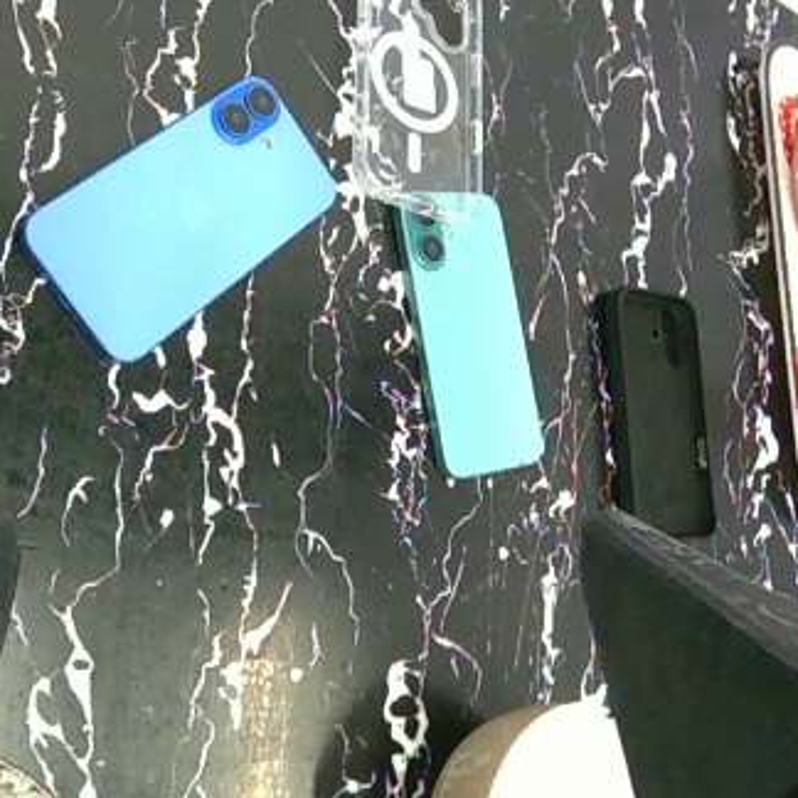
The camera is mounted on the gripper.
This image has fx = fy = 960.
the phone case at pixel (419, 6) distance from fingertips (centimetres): 44.0
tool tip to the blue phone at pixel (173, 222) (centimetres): 28.0
